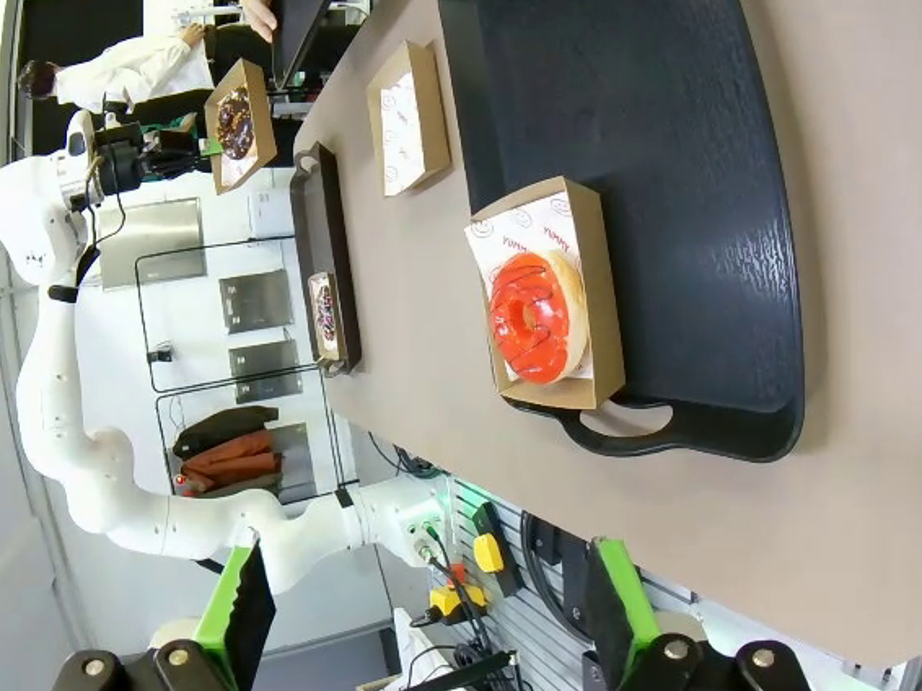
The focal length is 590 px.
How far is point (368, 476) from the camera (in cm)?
442.2
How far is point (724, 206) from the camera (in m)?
0.267
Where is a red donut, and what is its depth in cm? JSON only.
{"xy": [536, 308], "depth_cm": 39.5}
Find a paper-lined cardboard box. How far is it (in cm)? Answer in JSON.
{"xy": [233, 173], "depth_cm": 67.0}
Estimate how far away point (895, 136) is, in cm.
16.9
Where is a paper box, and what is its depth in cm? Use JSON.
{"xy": [554, 214], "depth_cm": 37.3}
